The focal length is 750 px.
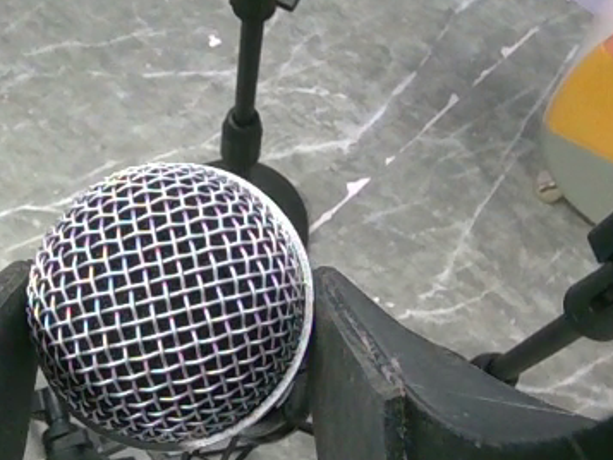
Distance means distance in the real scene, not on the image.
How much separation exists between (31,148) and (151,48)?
13.6 centimetres

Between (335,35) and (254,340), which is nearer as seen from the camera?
(254,340)

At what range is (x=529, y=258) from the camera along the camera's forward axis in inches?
22.94

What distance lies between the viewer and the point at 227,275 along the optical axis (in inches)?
4.92

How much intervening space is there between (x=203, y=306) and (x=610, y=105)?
0.416m

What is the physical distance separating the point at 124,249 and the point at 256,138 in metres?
0.318

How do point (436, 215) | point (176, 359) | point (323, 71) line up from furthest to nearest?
point (323, 71) > point (436, 215) > point (176, 359)

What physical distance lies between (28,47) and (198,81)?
15.1 centimetres

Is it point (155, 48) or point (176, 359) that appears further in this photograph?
point (155, 48)

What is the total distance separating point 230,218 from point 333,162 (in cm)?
47.0

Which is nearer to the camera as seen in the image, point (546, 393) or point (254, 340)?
point (254, 340)

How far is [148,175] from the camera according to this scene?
134 millimetres

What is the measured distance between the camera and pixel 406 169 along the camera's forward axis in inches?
23.67

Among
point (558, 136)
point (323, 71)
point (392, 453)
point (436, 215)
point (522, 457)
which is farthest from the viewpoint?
point (323, 71)

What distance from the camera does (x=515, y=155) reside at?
618 mm

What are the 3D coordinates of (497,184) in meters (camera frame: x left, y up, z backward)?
(-0.146, 0.037, -0.605)

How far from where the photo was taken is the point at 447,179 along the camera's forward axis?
0.602 meters

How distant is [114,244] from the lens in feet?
0.408

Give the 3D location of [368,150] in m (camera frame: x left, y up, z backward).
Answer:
(-0.047, 0.064, -0.604)

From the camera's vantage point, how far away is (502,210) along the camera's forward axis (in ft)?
1.957

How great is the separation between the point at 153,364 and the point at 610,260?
177 millimetres

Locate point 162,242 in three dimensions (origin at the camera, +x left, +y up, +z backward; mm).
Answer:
(25, -2, -125)

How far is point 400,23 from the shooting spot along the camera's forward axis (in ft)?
2.174
